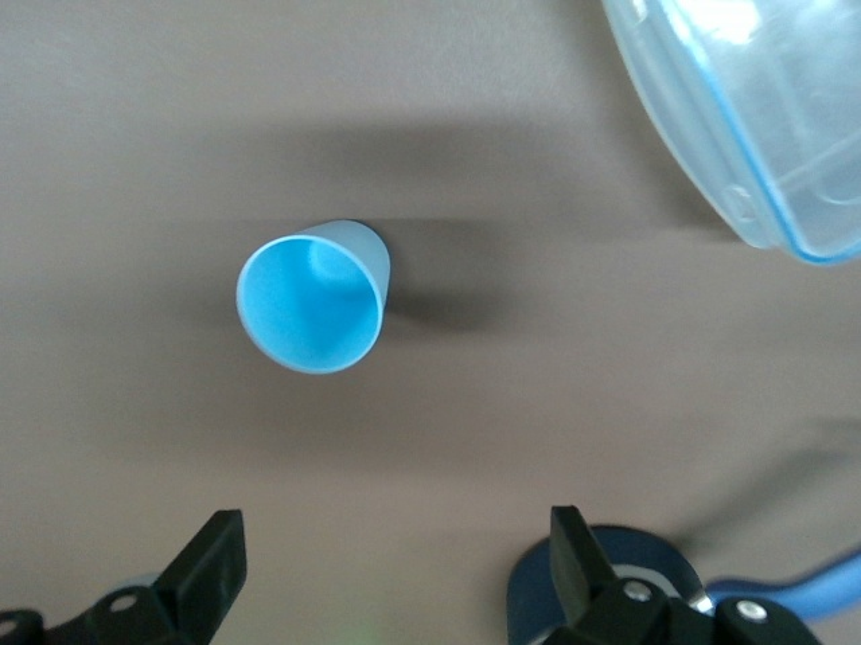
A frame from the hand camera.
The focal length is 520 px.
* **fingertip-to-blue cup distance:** 20 cm
